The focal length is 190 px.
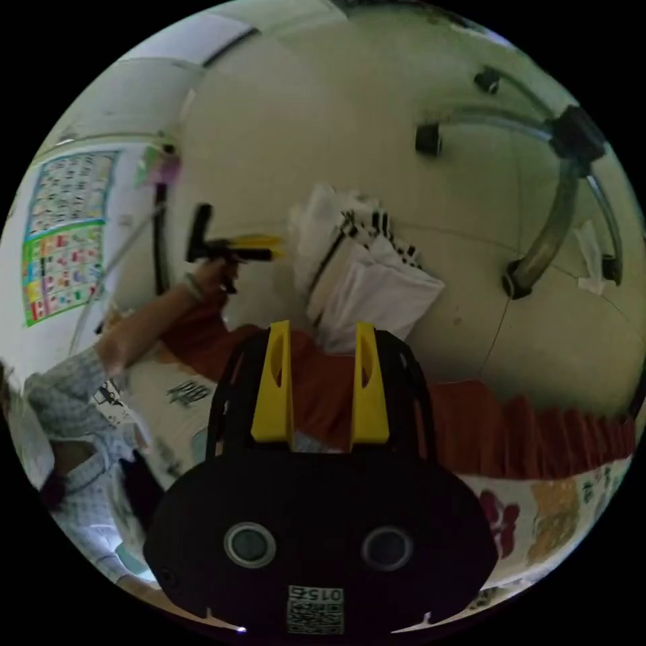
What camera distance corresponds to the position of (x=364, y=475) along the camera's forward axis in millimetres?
43

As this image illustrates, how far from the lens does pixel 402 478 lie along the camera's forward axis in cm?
4.1

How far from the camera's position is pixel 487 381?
37.6 cm

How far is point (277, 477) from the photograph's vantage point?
0.043 meters
